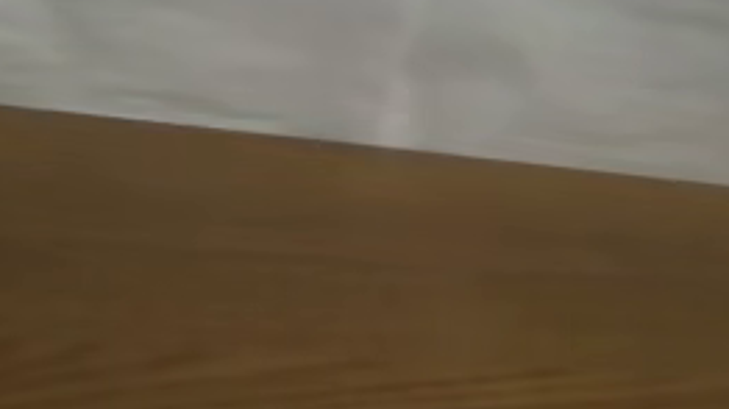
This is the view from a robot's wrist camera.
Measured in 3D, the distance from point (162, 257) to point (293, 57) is 0.220 metres.
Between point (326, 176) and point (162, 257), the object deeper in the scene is point (326, 176).
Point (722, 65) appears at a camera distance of 0.746 metres.
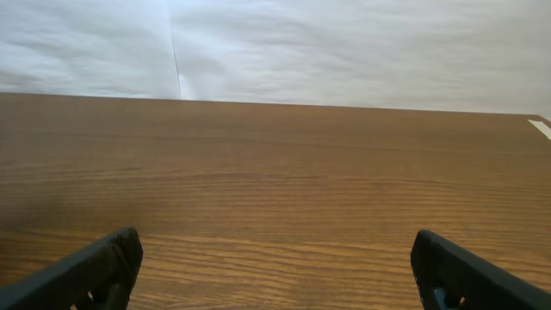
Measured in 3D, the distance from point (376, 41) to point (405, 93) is 0.132 metres.
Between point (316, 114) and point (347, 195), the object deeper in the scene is point (316, 114).
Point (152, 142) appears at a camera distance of 0.478 metres.
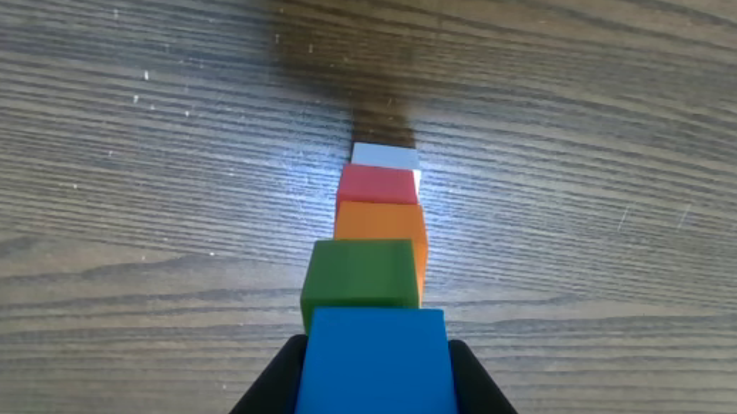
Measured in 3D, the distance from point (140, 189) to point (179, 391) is 0.119 metres.
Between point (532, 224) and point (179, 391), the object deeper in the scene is point (179, 391).
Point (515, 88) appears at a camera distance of 0.183 metres.
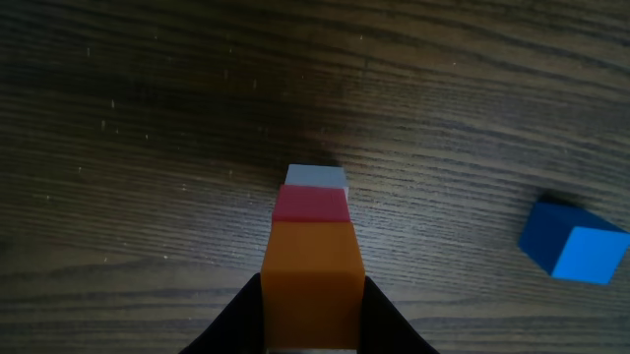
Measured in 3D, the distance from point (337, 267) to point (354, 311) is 0.012 metres.
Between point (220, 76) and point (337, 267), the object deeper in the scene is point (220, 76).
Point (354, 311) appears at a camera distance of 0.082 metres.
